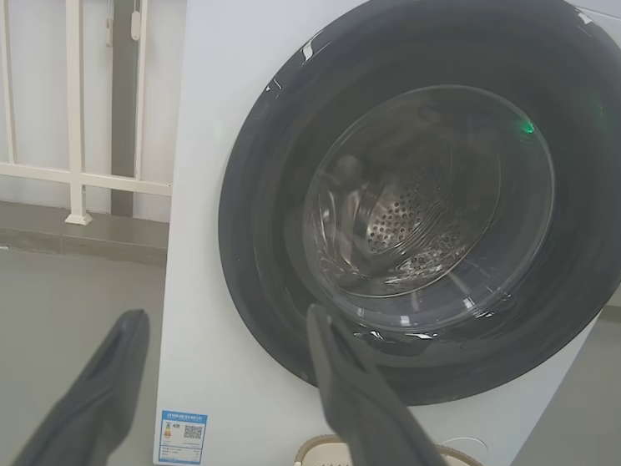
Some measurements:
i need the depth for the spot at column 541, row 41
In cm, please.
That's 45.1 cm.
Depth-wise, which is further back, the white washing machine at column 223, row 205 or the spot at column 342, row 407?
The white washing machine at column 223, row 205 is the farther one.
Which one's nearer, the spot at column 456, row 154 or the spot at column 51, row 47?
That would be the spot at column 456, row 154.
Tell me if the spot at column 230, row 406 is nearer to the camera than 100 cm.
yes
